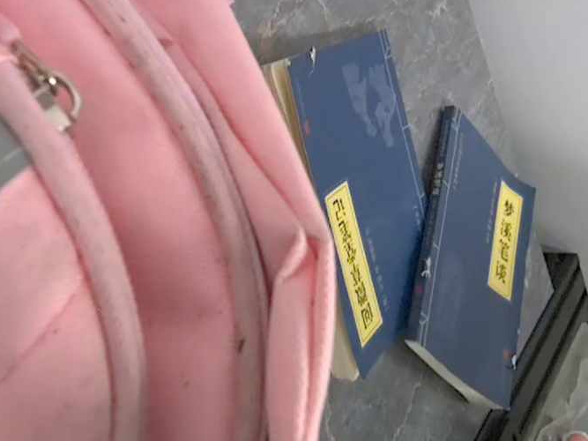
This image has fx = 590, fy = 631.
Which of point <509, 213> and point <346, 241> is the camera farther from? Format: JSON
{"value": "point <509, 213>"}
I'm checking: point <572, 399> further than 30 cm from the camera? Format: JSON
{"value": true}
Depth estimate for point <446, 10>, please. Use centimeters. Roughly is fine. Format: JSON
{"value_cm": 49}
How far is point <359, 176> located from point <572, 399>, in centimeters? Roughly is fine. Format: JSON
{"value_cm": 37}
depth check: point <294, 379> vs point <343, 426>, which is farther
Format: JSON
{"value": "point <343, 426>"}
